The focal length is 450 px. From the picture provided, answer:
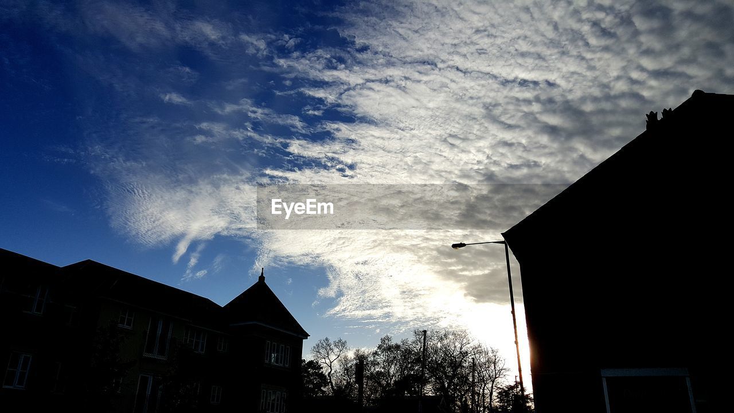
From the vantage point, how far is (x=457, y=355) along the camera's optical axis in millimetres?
76500

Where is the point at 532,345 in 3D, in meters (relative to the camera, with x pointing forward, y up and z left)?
(15.98, -4.95, -5.89)

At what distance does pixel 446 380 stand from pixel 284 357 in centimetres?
4100

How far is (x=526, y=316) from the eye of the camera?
1659 centimetres

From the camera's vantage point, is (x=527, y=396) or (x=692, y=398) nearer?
(x=692, y=398)

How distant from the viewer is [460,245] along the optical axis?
901 inches

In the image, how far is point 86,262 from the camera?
108 feet

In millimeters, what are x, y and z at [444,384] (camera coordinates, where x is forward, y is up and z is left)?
(74562, -29459, -12802)

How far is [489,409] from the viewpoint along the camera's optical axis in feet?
227

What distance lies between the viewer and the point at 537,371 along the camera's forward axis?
51.4ft

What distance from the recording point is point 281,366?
42.1 m

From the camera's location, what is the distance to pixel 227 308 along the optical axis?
44.0 meters

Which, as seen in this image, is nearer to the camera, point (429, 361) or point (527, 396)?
point (527, 396)

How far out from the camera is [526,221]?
56.6 ft

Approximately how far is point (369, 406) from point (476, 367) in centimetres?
1927

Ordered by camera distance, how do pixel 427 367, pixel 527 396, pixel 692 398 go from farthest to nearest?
pixel 427 367 → pixel 527 396 → pixel 692 398

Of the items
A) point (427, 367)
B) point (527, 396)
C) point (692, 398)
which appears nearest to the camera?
point (692, 398)

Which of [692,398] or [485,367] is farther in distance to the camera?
[485,367]

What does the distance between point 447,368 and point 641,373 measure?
6639 cm

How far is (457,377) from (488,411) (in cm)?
756

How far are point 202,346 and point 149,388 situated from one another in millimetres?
6137

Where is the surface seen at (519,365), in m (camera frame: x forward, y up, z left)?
(18.75, -6.64, -6.35)

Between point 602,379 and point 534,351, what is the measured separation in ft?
7.99
